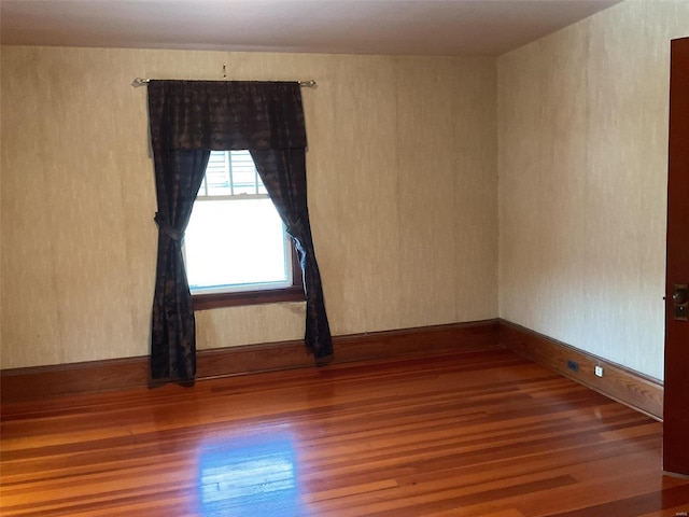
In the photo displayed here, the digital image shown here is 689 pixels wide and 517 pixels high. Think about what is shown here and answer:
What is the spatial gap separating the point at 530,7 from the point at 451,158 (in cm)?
166

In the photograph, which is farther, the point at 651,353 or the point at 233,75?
the point at 233,75

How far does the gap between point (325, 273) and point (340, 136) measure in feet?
3.67

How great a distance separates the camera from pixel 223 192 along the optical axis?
15.7 ft

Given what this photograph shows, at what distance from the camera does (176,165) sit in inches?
179

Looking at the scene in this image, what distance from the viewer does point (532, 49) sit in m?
4.71

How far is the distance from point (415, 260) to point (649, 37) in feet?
7.93

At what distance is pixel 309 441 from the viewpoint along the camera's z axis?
3586 mm

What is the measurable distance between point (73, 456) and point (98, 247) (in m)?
1.64

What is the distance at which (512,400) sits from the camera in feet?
13.6

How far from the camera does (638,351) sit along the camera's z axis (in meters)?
3.85

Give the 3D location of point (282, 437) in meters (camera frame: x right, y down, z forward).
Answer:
(-0.37, 1.07, 3.64)

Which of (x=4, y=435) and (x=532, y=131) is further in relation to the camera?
(x=532, y=131)

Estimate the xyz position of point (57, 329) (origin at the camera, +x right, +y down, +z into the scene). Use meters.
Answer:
(-2.12, 0.52, 4.50)

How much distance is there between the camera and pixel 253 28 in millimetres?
4020

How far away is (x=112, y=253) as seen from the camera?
4.56 meters

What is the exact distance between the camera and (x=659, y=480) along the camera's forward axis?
2.98m

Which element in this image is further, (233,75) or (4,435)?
(233,75)

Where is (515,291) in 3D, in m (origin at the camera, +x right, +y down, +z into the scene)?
(1.47, 0.28, 5.23)

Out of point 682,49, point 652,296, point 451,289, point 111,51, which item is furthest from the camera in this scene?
point 451,289

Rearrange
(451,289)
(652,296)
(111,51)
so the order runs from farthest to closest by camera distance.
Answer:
1. (451,289)
2. (111,51)
3. (652,296)

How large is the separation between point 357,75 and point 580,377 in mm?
2879

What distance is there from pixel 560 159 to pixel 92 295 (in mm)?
3625
